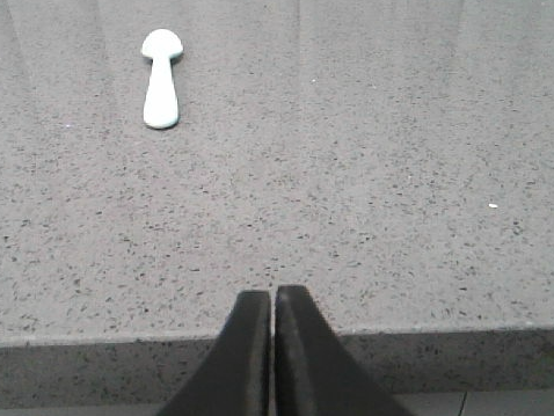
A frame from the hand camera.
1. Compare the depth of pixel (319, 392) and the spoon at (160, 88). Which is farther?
spoon at (160, 88)
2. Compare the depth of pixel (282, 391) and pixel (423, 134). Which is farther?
pixel (423, 134)
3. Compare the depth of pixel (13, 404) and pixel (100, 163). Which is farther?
pixel (100, 163)
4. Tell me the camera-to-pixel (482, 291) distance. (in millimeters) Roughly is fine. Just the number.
241
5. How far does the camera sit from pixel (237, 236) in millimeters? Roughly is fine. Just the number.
268
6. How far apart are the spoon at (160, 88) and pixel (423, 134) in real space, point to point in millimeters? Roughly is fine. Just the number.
176
